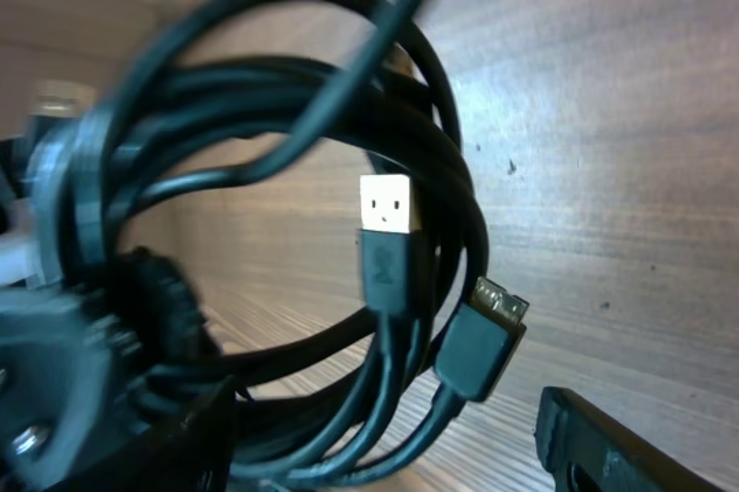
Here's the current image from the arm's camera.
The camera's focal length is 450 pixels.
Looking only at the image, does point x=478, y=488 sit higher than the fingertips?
No.

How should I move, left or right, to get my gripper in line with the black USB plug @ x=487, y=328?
Right, as far as I can tell.

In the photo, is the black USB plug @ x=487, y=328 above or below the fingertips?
The black USB plug @ x=487, y=328 appears above the fingertips in the photo.

